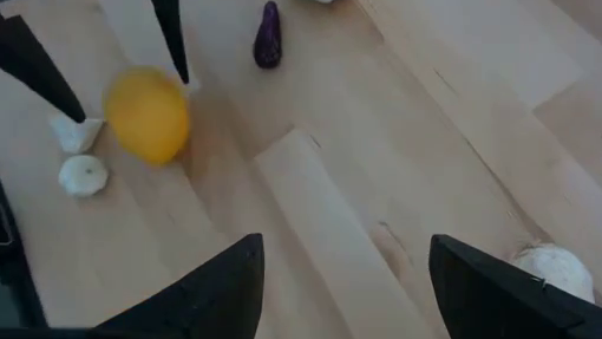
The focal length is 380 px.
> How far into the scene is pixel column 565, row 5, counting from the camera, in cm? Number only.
27.0
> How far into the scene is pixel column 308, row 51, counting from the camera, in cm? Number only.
30.7
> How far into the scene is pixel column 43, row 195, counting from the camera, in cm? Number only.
32.7
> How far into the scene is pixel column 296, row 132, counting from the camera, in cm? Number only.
29.0
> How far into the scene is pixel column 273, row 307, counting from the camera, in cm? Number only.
25.8
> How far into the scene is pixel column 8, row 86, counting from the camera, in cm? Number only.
37.0
